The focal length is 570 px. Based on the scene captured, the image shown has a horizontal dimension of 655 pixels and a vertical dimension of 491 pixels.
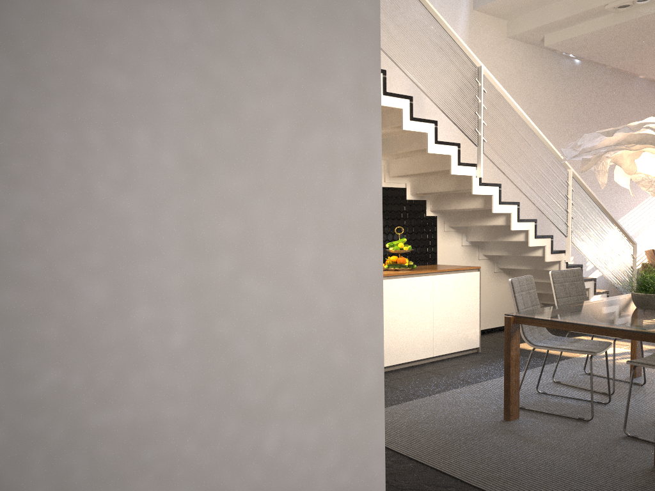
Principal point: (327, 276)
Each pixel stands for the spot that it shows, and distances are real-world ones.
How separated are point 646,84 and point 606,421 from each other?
7215mm

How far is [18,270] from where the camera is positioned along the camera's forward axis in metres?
0.27

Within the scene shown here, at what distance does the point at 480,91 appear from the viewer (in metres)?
5.13

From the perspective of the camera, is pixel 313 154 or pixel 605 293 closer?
pixel 313 154

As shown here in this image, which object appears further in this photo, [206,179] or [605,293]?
[605,293]

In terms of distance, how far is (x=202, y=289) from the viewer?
323 millimetres

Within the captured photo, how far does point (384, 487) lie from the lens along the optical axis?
42 cm

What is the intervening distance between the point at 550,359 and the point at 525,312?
2.00 meters

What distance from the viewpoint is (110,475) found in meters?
0.30

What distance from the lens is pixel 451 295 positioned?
554 cm

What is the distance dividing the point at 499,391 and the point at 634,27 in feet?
14.7

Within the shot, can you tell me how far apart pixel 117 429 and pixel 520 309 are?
398cm

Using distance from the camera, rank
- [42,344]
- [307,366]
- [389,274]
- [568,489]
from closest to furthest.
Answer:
[42,344] → [307,366] → [568,489] → [389,274]

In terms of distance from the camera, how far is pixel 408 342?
17.2 ft

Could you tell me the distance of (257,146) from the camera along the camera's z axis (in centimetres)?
34

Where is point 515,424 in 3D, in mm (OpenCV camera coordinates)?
(1217, 957, 3673)

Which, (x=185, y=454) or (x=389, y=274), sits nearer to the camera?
(x=185, y=454)

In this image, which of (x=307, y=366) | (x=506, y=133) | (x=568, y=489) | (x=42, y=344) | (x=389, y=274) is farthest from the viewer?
(x=506, y=133)

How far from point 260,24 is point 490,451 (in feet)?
10.7

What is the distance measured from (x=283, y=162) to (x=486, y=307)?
678cm

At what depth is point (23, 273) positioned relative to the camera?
27cm

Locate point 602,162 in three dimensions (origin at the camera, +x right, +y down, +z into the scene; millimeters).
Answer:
(1894, -784, 3896)

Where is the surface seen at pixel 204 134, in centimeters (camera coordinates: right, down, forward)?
(-7, -8, 32)
